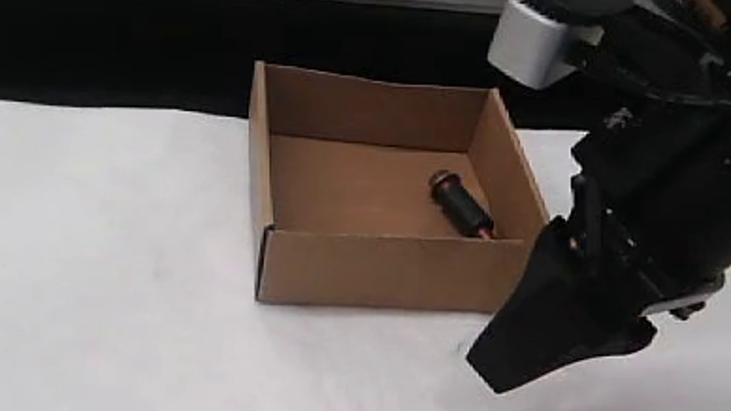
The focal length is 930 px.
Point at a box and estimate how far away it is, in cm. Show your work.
Position in the image: (379, 268)
Edge pixels: (251, 182), (541, 195)
Apparent size = √((541 - 251)² + (195 - 182)²) = 290 px
Real size ≈ 15.5 cm
Depth = focal length · real size / apparent size = 930 · 15.5 / 290 = 49.7 cm
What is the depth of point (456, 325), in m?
0.49
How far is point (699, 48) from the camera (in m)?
0.31
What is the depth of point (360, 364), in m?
0.45
